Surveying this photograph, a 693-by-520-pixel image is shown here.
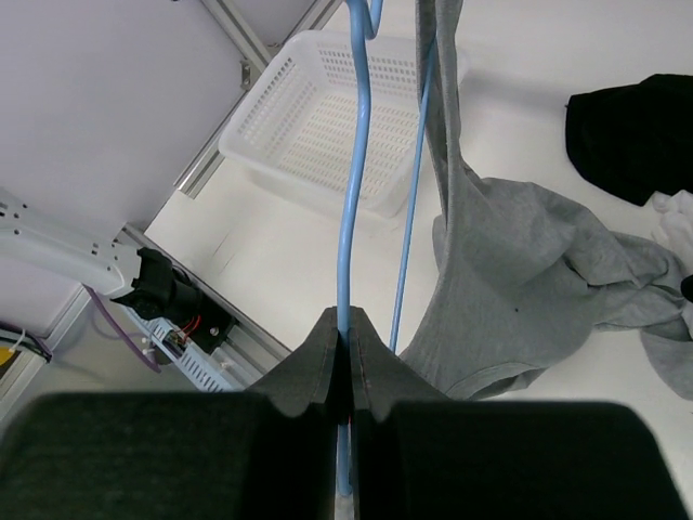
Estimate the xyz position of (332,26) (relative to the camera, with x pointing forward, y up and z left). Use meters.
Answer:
(0.867, 0.494, 0.031)

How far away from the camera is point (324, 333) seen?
114mm

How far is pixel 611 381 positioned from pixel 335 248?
1.269ft

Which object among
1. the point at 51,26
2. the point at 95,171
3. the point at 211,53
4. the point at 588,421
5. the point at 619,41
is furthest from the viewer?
the point at 211,53

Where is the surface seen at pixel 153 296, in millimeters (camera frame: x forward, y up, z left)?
(589, -43, 272)

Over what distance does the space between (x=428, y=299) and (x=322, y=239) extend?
0.198 meters

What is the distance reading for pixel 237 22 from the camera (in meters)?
0.746

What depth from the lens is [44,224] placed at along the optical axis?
0.485 m

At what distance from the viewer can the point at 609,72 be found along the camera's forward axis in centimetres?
57.2

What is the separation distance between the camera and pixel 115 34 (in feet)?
2.362

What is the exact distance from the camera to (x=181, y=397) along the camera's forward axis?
1.33 inches

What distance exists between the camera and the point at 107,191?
0.823 meters

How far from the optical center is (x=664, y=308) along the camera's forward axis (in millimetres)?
419

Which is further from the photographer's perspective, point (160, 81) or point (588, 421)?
point (160, 81)

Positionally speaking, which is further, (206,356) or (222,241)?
(222,241)

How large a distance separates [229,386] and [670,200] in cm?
60.7
